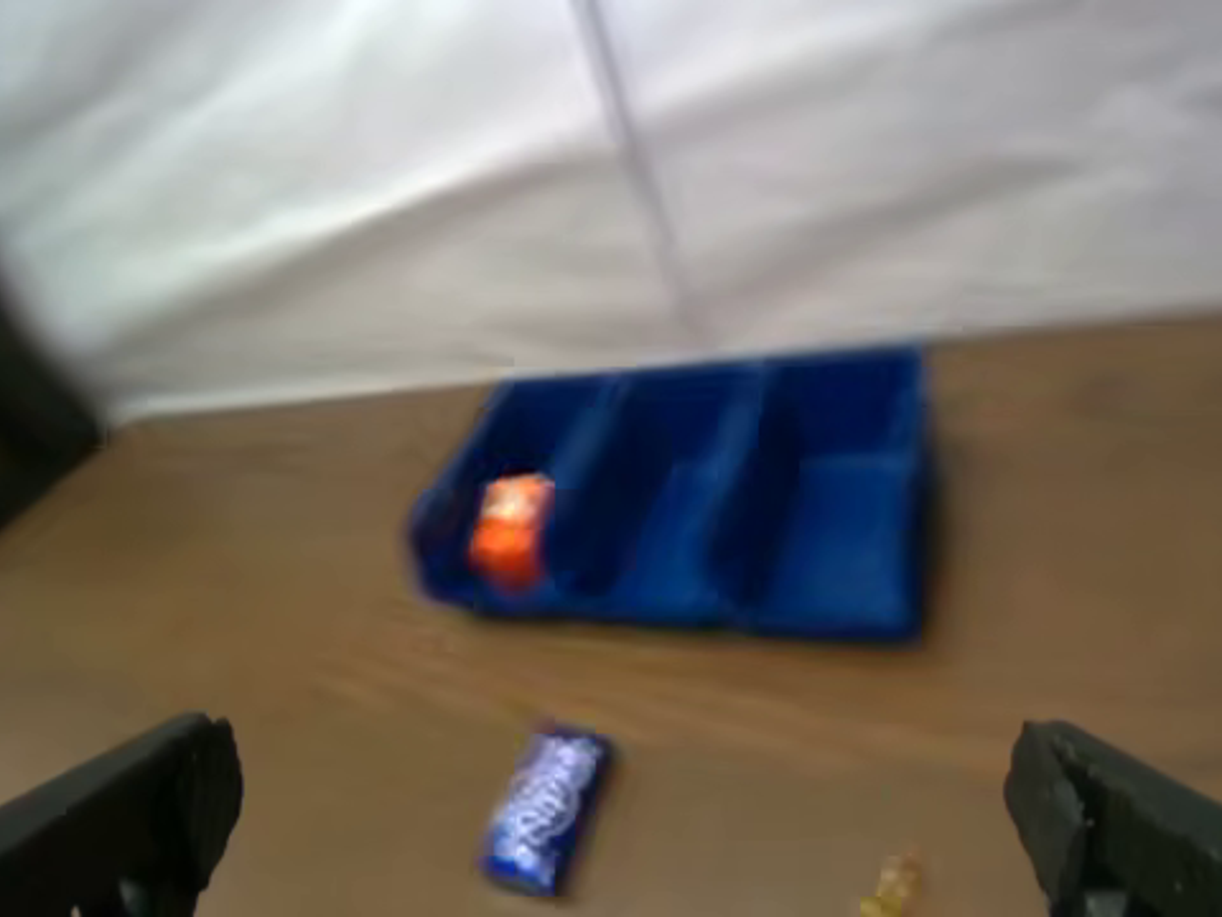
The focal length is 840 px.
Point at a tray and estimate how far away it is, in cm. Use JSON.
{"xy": [790, 599], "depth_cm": 46.2}
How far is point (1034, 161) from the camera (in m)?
0.50
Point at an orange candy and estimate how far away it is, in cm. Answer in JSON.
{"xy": [510, 531], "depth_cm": 52.5}
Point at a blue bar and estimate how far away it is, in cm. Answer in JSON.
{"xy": [548, 803], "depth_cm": 39.1}
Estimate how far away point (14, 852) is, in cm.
6.6
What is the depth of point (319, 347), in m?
0.83
